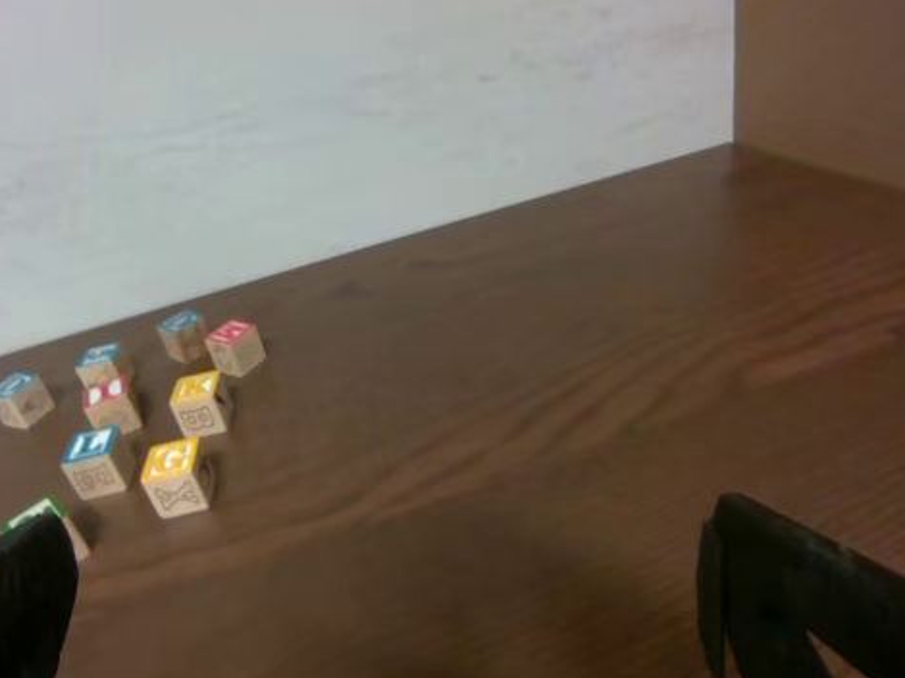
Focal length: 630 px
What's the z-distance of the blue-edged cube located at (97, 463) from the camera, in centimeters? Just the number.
37.7
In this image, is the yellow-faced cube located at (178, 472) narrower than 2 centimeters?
no
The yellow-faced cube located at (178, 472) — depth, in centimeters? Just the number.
34.7
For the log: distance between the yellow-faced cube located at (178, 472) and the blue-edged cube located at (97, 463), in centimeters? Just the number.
6.6
